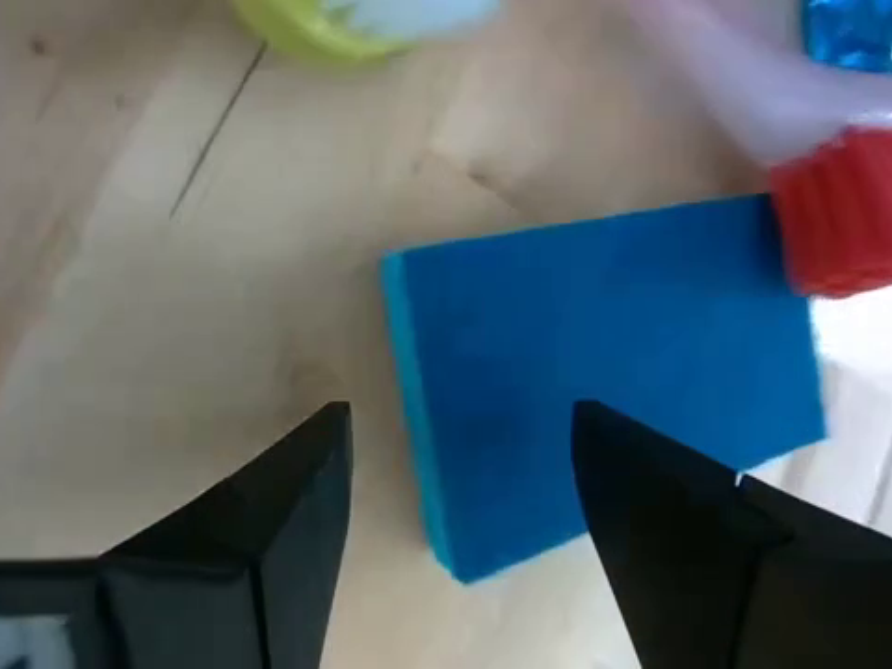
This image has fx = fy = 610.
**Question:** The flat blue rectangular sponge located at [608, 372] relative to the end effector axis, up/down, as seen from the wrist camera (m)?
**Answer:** Up 0.006 m.

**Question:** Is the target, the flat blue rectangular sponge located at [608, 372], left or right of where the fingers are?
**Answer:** Right.

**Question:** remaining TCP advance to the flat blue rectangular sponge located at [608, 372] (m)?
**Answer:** ~0.016 m.

